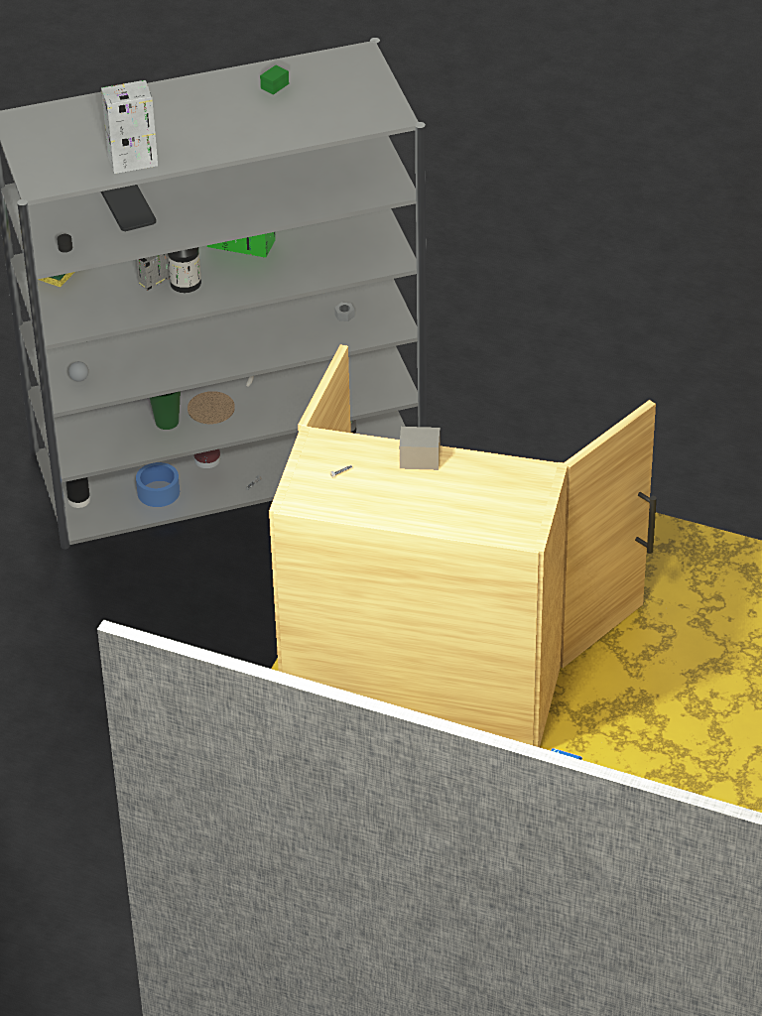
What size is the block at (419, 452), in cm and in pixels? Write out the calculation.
True span ≈ 6.6 cm
Opposite edges: (419, 427), (419, 468)
Apparent span = 468 − 427 = 41 px
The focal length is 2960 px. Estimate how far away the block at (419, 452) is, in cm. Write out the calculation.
Distance = focal length × true span / apparent span = 2960 × 6.6 / 41 = 476.5 cm
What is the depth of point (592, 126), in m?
7.581
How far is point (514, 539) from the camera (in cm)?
459.0
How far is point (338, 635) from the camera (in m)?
4.798
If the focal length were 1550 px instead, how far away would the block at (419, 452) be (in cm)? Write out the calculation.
Distance = focal length × true span / apparent span = 1550 × 6.6 / 41 = 249.5 cm
